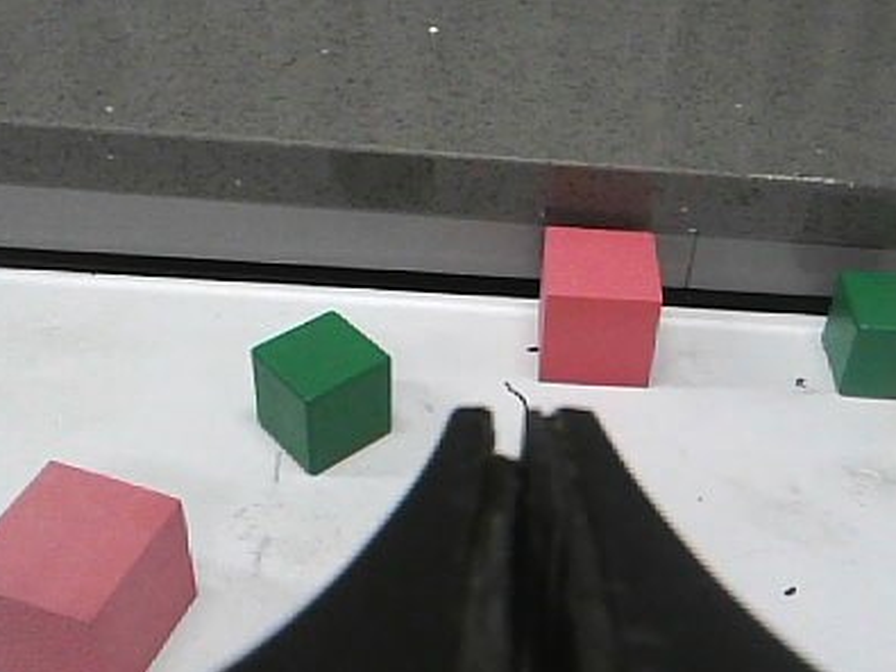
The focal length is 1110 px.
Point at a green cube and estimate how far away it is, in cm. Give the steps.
Position in the image: (323, 378)
Edge pixels: (261, 424), (386, 354)
Apparent span = sqrt((386 - 261)^2 + (424 - 354)^2) = 143 px
True span ≈ 7.2 cm
Depth = focal length * true span / apparent span = 1110 * 7.2 / 143 = 55.9 cm
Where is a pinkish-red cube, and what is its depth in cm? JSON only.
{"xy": [75, 586], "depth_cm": 40.0}
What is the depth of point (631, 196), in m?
0.605
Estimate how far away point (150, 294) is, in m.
0.629
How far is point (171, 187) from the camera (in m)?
0.612
